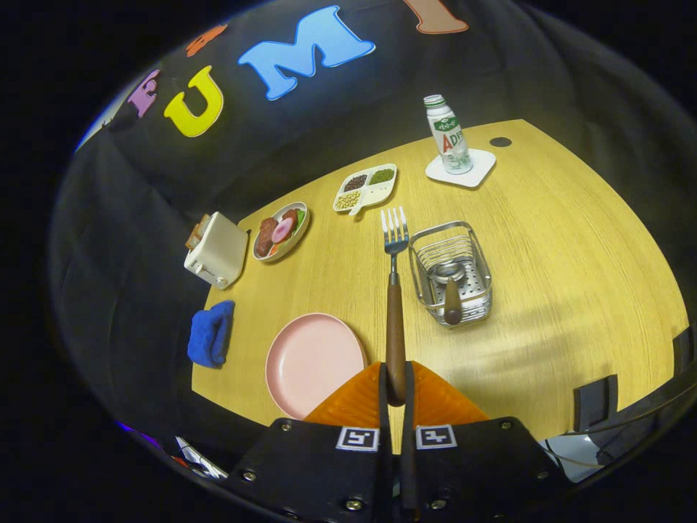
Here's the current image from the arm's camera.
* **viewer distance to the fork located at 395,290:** 176 millimetres
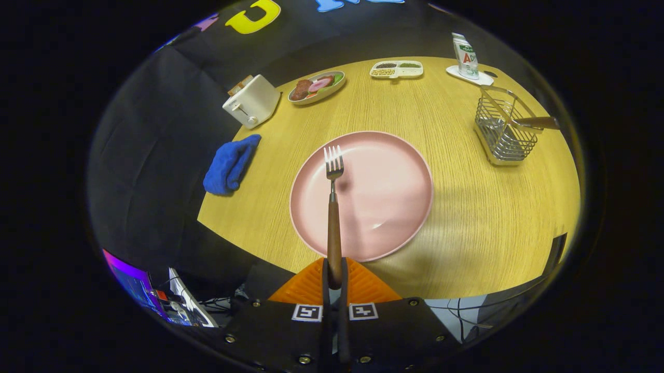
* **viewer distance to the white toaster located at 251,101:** 425 millimetres
